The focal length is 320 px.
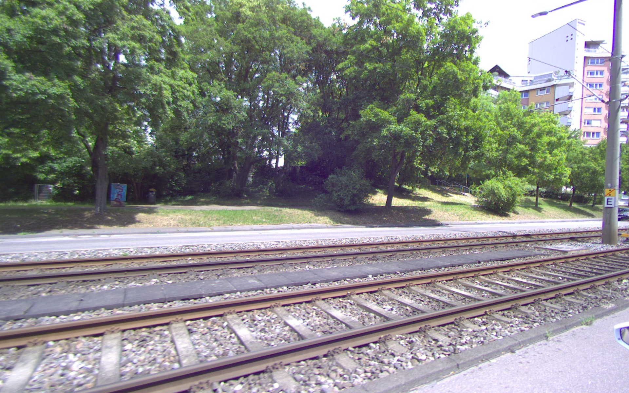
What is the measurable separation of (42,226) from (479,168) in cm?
3376

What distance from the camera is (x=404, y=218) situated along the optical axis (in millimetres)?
21938

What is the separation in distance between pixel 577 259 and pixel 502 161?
25.5 metres

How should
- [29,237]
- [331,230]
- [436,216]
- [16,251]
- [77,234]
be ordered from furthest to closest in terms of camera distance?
[436,216]
[331,230]
[77,234]
[29,237]
[16,251]

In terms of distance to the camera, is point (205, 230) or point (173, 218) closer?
point (205, 230)

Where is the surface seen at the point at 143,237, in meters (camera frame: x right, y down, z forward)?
(-5.65, 1.20, 10.49)

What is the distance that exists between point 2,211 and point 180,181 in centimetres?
1424

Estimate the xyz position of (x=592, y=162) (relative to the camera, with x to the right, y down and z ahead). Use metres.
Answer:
(31.71, -3.97, 37.06)

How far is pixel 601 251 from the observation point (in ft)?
33.6

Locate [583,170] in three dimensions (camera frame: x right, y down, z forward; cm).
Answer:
(3138, -317, 3799)

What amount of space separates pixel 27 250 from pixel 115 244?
217cm

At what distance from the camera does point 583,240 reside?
12.9m

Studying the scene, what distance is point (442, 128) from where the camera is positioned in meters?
16.8

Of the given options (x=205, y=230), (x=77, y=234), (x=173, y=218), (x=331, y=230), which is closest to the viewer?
(x=77, y=234)

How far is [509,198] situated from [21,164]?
38.5 m

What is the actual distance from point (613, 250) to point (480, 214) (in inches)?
667

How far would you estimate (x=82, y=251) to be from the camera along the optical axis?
23.9 ft

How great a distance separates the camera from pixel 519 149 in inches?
1153

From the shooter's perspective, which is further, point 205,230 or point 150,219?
point 150,219

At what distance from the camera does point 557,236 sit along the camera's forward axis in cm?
1327

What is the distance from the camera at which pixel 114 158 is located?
14163 millimetres

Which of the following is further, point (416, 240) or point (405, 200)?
point (405, 200)

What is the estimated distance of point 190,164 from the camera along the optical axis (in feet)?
96.3
